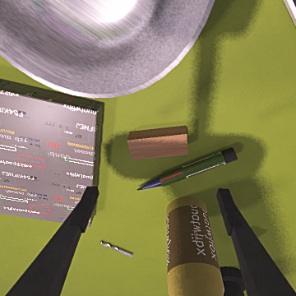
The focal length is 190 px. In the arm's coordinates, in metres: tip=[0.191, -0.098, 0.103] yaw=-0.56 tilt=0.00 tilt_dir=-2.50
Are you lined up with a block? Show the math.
Block: at (158, 142)
Going straight down, the gripper lands at: (159, 148)
Offset right in the picture ≈ -0.001 m
Offset up in the picture ≈ 0.007 m
Picture right, in the arm's axes = (cos(yaw), sin(yaw)) = (cos(-0.56), sin(-0.56)) = (0.847, -0.531)
Picture up, in the arm's axes = (-sin(yaw), cos(yaw)) = (0.531, 0.847)
Move = offset right × picture right + offset up × picture up = -0.001 × (0.847, -0.531) + 0.007 × (0.531, 0.847) = (0.003, 0.006) m
Target = tip + move = (0.191, -0.098) + (0.003, 0.006) = (0.194, -0.092) m
Length of the move = √(0.003² + 0.006²) = 0.007 m
Lined up (within 0.02 m)? 0.007 < 0.02, so yes
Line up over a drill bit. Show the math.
Drill bit: at (116, 248)
Going straight down, the gripper lands at: (159, 148)
Offset right in the picture ≈ -0.073 m
Offset up in the picture ≈ -0.219 m
Picture right, in the arm's axes = (cos(yaw), sin(yaw)) = (cos(-0.56), sin(-0.56)) = (0.847, -0.531)
Picture up, in the arm's axes = (-sin(yaw), cos(yaw)) = (0.531, 0.847)
Move = offset right × picture right + offset up × picture up = -0.073 × (0.847, -0.531) + (-0.219) × (0.531, 0.847) = (-0.178, -0.147) m
Target = tip + move = (0.191, -0.098) + (-0.178, -0.147) = (0.013, -0.245) m
Length of the move = √((-0.178)² + (-0.147)²) = 0.231 m
Lined up before the move (within 0.02 m)? 0.231 ≥ 0.02, so no
